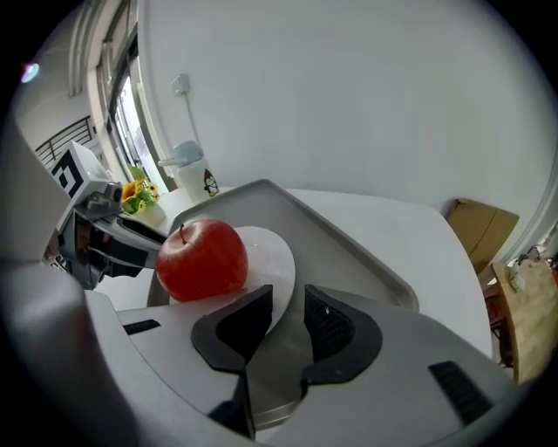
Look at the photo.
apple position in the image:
<201, 259>
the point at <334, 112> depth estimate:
292 mm.
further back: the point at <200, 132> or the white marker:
Not in frame.
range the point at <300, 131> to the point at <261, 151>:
164 mm.
